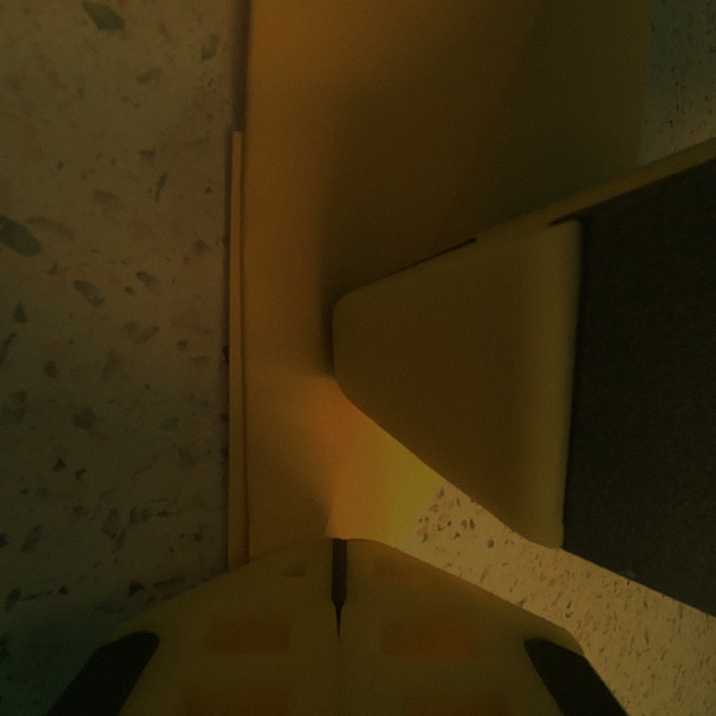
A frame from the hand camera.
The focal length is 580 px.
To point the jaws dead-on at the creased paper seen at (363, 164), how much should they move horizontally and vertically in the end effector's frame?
0.3 centimetres to the right and 5.9 centimetres up
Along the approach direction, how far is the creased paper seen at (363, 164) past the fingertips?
2.3 centimetres
